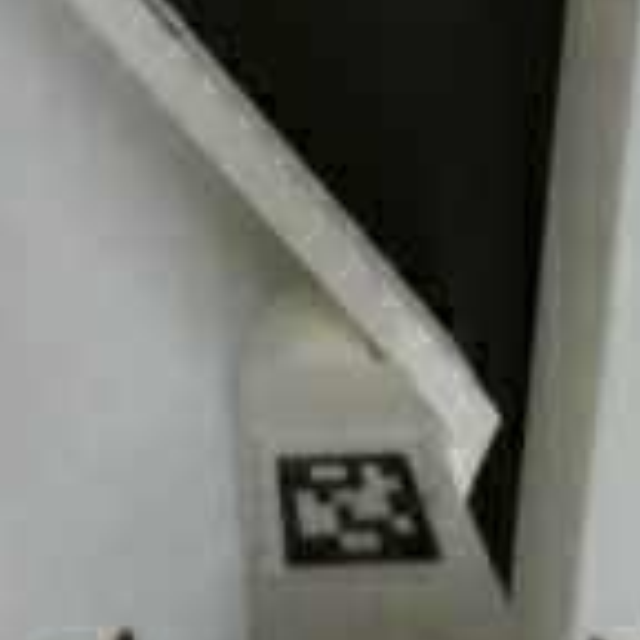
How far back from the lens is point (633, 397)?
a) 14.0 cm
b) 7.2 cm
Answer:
a
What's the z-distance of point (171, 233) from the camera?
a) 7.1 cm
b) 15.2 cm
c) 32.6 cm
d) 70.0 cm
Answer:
b
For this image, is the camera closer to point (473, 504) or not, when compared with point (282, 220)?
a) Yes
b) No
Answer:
b
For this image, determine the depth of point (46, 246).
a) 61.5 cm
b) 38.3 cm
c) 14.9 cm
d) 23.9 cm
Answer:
c
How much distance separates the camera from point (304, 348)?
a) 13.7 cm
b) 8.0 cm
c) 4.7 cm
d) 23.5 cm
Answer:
a
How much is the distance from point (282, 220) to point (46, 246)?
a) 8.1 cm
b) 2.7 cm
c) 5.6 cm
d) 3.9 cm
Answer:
c
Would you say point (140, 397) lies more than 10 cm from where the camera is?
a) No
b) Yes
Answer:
b
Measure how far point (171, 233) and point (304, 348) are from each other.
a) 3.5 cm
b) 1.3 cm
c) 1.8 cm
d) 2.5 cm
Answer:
a
